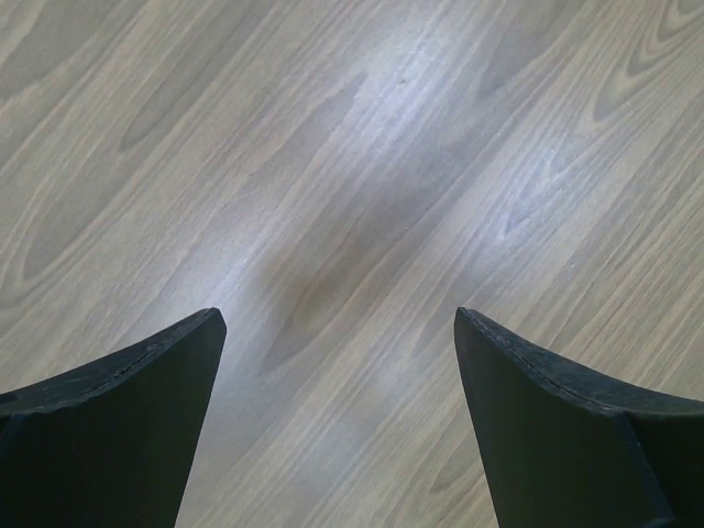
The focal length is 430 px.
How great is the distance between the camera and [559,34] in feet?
0.869

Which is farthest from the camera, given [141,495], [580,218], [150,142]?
[580,218]

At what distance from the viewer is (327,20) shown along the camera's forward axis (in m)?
0.254

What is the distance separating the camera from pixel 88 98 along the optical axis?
248mm

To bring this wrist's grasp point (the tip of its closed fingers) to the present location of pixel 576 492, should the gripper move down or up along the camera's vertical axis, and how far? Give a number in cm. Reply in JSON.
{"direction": "down", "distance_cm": 2.0}

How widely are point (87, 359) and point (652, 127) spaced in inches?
15.02

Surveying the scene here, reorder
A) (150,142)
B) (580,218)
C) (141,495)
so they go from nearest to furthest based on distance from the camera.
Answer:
(141,495) < (150,142) < (580,218)

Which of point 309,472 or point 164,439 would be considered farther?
point 309,472

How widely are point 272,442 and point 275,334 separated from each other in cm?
6.8

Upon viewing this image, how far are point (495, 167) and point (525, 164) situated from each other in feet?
0.064

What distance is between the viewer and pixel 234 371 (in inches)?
10.38

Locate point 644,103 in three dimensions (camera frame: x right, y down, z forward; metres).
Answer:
(0.184, -0.106, 0.272)

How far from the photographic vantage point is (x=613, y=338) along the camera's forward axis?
0.280 metres

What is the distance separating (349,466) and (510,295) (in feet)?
0.492

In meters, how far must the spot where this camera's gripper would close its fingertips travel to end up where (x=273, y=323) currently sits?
0.123

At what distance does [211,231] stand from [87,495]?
19.7 centimetres

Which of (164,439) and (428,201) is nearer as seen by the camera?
(164,439)

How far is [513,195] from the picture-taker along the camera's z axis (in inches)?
10.60

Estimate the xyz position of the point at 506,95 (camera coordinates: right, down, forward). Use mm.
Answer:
(94, -108, 265)

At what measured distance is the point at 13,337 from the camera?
25.3 centimetres

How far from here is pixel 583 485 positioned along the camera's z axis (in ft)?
0.223

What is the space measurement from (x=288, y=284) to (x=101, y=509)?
0.614 ft

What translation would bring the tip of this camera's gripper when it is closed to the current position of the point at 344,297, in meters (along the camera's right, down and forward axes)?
(0.000, 0.001, 0.116)

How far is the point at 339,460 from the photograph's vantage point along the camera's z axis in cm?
27.2

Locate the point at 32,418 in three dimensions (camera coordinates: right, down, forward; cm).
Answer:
(-4.7, 2.2, 6.2)

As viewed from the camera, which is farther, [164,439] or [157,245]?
[157,245]

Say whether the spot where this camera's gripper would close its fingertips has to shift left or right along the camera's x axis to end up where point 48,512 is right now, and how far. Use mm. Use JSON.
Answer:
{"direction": "left", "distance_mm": 43}
